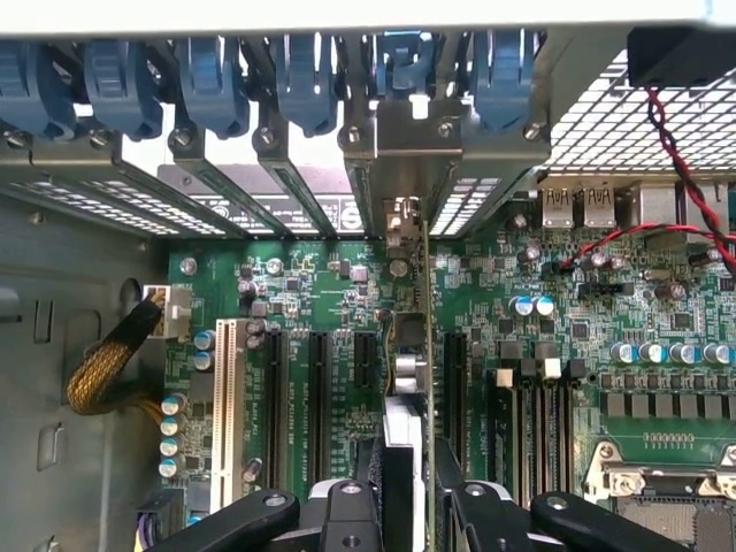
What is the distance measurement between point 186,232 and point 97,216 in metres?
0.042

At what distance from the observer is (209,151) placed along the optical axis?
0.357 feet

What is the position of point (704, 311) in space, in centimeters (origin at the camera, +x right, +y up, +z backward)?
(15.4, -1.4, -20.4)

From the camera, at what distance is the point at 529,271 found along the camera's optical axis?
21.0 cm

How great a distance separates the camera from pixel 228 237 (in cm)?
21.5

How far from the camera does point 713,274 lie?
0.205 m

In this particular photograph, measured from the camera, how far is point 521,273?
21.0cm

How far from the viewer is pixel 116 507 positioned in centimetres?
18.8

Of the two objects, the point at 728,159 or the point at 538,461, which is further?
the point at 538,461

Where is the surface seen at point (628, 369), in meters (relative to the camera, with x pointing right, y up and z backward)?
(0.119, -0.040, -0.204)

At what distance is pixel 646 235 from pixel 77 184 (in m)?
0.217

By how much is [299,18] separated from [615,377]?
203mm

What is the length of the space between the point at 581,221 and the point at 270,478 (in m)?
0.181

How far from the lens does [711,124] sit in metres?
0.128

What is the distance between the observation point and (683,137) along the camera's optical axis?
13.8 centimetres

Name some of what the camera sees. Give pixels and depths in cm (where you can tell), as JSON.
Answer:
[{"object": "motherboard", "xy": [575, 323], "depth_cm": 20.6}, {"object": "blue clips", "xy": [220, 81], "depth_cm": 9.1}, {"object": "gpu", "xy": [428, 346]}]

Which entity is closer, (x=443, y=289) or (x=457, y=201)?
(x=457, y=201)

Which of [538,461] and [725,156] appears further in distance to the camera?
[538,461]
